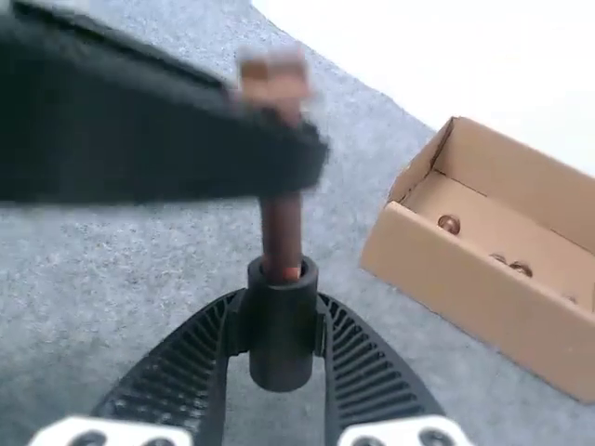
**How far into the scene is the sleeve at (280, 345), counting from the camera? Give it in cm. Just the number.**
11.0

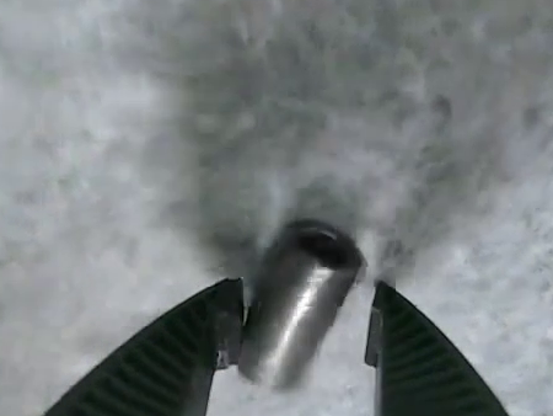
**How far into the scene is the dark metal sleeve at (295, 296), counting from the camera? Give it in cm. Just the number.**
11.2

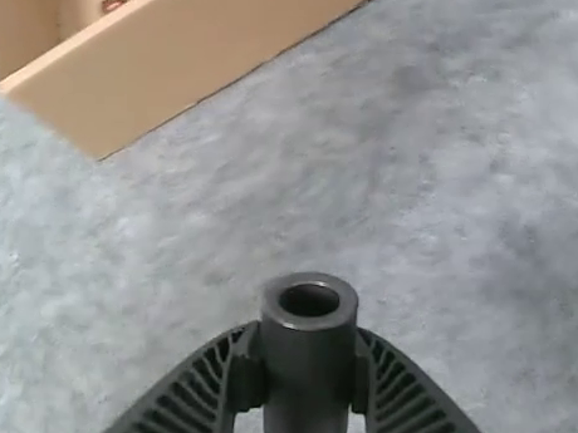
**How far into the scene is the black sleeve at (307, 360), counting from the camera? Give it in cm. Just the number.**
10.8

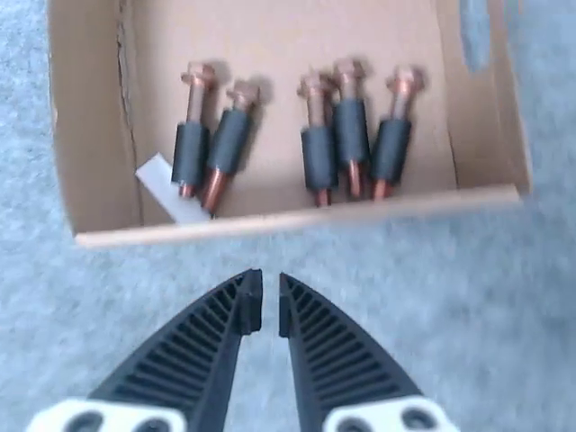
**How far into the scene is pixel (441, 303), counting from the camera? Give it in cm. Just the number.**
22.6

